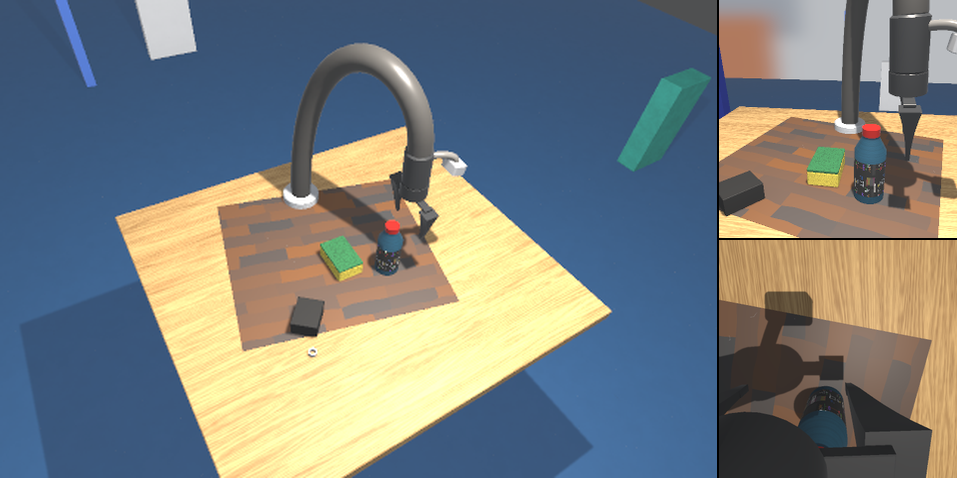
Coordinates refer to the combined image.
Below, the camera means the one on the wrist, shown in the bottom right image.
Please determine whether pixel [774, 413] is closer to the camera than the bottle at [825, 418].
No
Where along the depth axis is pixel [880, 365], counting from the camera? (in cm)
25.9 centimeters
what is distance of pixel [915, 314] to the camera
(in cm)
24.7 centimeters
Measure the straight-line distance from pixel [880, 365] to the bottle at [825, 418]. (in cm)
12.6 centimeters
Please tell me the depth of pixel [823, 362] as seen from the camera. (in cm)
25.7 centimeters
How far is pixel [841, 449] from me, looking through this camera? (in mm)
73 millimeters
